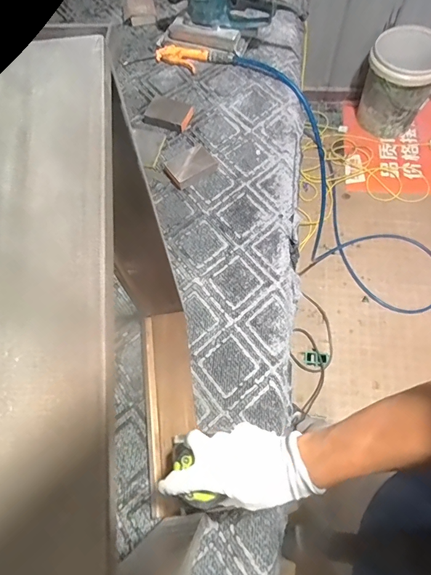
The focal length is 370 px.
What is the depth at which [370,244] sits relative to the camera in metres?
1.605

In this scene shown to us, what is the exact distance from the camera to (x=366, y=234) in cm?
165.8

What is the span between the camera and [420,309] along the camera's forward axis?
1.508 meters

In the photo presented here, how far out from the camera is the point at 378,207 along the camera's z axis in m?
1.696

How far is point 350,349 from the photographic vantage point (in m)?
1.436

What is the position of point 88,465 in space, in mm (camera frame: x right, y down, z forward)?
(-47, 66, 137)

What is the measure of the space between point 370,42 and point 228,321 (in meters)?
1.729

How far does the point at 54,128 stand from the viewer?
208 mm

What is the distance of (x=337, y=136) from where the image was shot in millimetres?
1888

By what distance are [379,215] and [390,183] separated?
0.656 feet

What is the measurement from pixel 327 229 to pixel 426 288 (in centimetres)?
47.2

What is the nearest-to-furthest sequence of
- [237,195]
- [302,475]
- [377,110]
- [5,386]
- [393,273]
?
1. [5,386]
2. [302,475]
3. [237,195]
4. [393,273]
5. [377,110]

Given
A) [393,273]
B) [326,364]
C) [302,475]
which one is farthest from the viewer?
[393,273]

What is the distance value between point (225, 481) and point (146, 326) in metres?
0.322

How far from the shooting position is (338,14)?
1676mm

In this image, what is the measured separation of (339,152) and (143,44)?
1.145m

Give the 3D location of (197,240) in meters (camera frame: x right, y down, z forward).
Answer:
(-0.038, -0.097, 0.769)

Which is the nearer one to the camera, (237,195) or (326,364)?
(237,195)

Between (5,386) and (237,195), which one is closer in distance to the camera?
(5,386)

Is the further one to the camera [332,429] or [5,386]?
[332,429]

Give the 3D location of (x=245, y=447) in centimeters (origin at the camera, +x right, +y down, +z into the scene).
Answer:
(3.8, 19.8, 46.1)

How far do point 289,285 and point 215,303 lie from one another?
0.490 feet

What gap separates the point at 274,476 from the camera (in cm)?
43.0
